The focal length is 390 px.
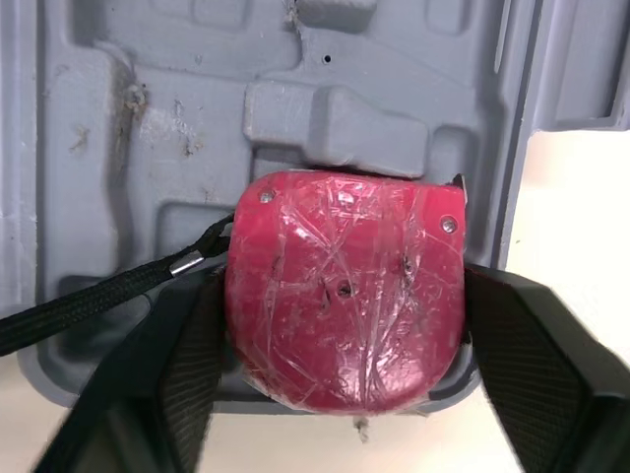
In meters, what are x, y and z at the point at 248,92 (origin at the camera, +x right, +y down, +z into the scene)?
(-0.017, -0.036, 0.095)

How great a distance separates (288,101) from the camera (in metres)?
0.097

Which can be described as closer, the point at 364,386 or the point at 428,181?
the point at 364,386

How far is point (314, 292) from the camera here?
0.277ft

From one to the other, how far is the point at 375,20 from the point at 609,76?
6.1 centimetres

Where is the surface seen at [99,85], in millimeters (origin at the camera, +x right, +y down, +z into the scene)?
(-50, -36, 88)

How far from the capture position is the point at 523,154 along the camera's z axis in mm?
105

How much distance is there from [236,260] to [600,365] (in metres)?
0.071

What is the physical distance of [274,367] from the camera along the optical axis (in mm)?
83

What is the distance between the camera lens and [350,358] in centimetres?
8.4

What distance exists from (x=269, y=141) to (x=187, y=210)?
28mm

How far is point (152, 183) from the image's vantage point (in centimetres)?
9.6

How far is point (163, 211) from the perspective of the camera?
0.098 m

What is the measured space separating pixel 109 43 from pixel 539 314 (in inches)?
4.33

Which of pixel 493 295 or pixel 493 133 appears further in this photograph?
pixel 493 133

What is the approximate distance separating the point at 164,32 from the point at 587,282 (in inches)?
6.36

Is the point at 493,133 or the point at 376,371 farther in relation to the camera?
the point at 493,133

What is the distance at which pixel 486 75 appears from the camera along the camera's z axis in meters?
0.106

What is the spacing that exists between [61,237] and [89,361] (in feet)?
0.104

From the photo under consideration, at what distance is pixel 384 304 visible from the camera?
0.086 metres

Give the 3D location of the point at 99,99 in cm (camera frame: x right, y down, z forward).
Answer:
(-5.0, -3.2, 8.9)
